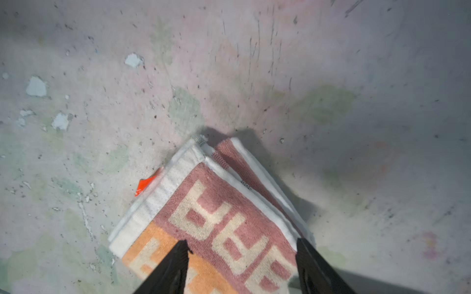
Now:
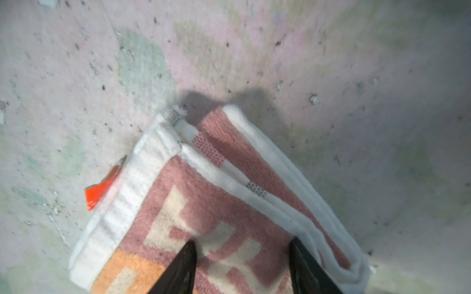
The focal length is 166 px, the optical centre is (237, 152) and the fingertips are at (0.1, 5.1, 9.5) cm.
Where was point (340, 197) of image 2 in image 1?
[295, 197]
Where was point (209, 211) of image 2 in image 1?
[218, 194]
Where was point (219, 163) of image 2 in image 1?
[225, 168]
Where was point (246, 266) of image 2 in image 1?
[236, 236]
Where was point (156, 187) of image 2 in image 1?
[186, 180]
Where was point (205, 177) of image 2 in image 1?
[217, 174]
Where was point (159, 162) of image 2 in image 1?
[191, 165]
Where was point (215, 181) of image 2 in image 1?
[223, 177]
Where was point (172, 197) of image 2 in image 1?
[195, 187]
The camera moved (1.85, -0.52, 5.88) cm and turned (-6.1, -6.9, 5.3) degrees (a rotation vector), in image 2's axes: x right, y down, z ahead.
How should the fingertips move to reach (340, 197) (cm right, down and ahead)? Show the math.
Match in image 1: (295, 197)
Lens distortion: small, but non-square pixels can throw off triangulation
Estimated depth ≈ 9.0 cm
Right of the camera = (x - centre x) * depth / focal length = (340 - 237) * 9.0 / 166 = 5.6 cm
Down from the camera = (y - centre y) * depth / focal length = (197 - 152) * 9.0 / 166 = 2.4 cm
Offset = (right, down, depth) - fingertips = (5.6, 2.4, 9.0) - (0.1, 5.1, 9.5) = (5.5, -2.7, -0.5) cm
Would the fingertips close on that exact spot? no
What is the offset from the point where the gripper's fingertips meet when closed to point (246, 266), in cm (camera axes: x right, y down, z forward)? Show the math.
Match in image 1: (236, 236)
Lens distortion: small
Without the rotation = (236, 236) rotated by (6.1, 6.9, -5.3) degrees = (262, 214)
Parallax in y = 214 - 266 = -52 px
Pixels from centre = 214 - 152 = 62 px
Depth = (focal length * move down - pixels from centre * move ahead) / parallax = (166 * (-0.52) - 62 * 5.88) / (-52) = (-86.32 - 364.56) / (-52) = -450.88 / (-52) = 8.7 cm
Right of the camera ≈ 0.5 cm
Down from the camera ≈ 5.6 cm
Offset = (right, down, depth) - fingertips = (0.5, 5.6, 8.7) - (0.1, 5.1, 9.5) = (0.4, 0.5, -0.8) cm
Would the fingertips close on that exact spot? yes
